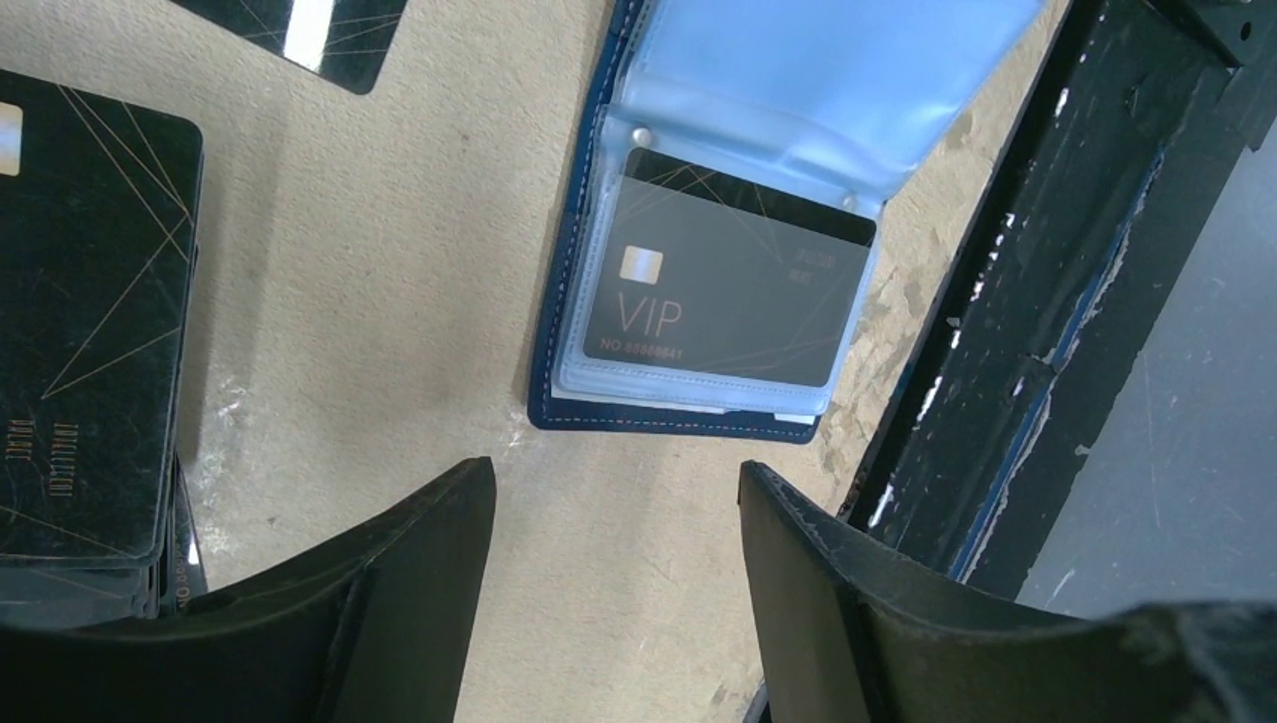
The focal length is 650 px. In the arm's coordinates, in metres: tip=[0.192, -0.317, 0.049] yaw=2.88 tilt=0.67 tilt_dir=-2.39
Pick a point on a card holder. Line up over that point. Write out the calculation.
Card holder: at (768, 113)
Where the gripper would land: (573, 425)
Error right in the picture ≈ 0.053 m
Error up in the picture ≈ 0.081 m
Picture right, in the arm's axes = (cos(yaw), sin(yaw)) = (cos(2.88), sin(2.88)) = (-0.966, 0.259)
Picture up, in the arm's axes = (-sin(yaw), cos(yaw)) = (-0.259, -0.966)
Move = error right · picture right + error up · picture up = 0.053 · (-0.966, 0.259) + 0.081 · (-0.259, -0.966) = (-0.072, -0.065) m
Target = tip + move = (0.192, -0.317) + (-0.072, -0.065) = (0.120, -0.382) m
Length of the move = √((-0.072)² + (-0.065)²) = 0.097 m
Already lined up (within 0.02 m)? 0.097 ≥ 0.02, so no
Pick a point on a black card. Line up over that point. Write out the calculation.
Black card: at (734, 259)
Where the gripper would land: (573, 425)
Error right in the picture ≈ 0.045 m
Error up in the picture ≈ 0.043 m
Picture right, in the arm's axes = (cos(yaw), sin(yaw)) = (cos(2.88), sin(2.88)) = (-0.966, 0.259)
Picture up, in the arm's axes = (-sin(yaw), cos(yaw)) = (-0.259, -0.966)
Move = error right · picture right + error up · picture up = 0.045 · (-0.966, 0.259) + 0.043 · (-0.259, -0.966) = (-0.055, -0.030) m
Target = tip + move = (0.192, -0.317) + (-0.055, -0.030) = (0.137, -0.347) m
Length of the move = √((-0.055)² + (-0.030)²) = 0.063 m
Already lined up (within 0.02 m)? 0.063 ≥ 0.02, so no
